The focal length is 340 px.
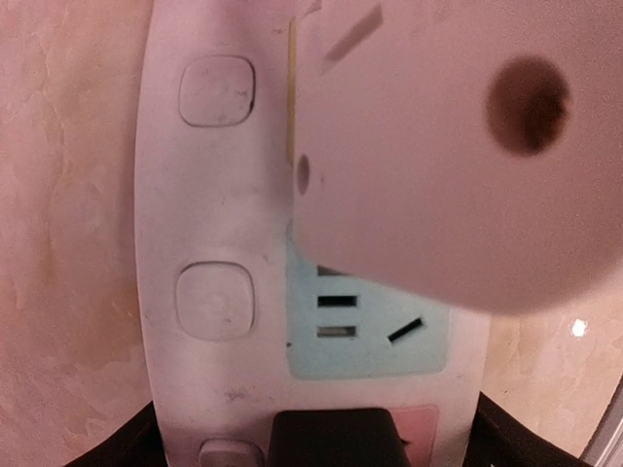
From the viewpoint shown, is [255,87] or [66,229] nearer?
[255,87]

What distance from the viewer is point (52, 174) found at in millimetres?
91

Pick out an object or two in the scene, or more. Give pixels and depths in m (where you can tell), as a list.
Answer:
- strip (209,204): 0.063 m
- white block (438,146)

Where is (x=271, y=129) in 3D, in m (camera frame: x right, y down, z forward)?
(-0.008, -0.019, 0.062)

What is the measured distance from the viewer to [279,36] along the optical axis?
0.06 metres

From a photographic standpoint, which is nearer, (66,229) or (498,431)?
(498,431)

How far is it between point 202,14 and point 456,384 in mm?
96

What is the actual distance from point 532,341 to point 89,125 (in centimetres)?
16.9

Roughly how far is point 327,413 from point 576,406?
0.428 ft

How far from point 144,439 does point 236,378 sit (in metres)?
0.03

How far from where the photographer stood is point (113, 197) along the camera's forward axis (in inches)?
3.65

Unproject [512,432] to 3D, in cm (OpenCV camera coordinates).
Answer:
(4.6, 4.5, 6.0)

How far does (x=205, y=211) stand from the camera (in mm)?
63

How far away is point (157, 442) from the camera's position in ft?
0.23

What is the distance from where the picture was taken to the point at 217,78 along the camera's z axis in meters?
0.06

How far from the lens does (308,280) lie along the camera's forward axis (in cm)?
6.3

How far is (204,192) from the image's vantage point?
63 mm
